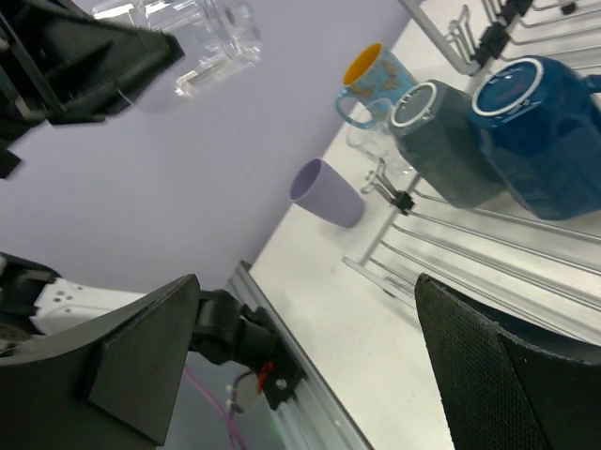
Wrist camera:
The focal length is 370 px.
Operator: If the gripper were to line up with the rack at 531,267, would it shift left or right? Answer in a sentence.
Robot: Relative to the gripper, the rack at 531,267 is on the right.
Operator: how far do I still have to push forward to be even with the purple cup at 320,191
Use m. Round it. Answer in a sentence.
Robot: The axial distance from the jaws to the purple cup at 320,191 is 0.30 metres.
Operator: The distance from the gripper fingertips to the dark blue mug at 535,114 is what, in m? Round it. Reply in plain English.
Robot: Distance from the fingertips to the dark blue mug at 535,114: 0.19 metres.
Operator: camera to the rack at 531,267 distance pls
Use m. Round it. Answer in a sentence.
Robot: Relative to the camera, the rack at 531,267 sits at a depth of 0.34 metres.
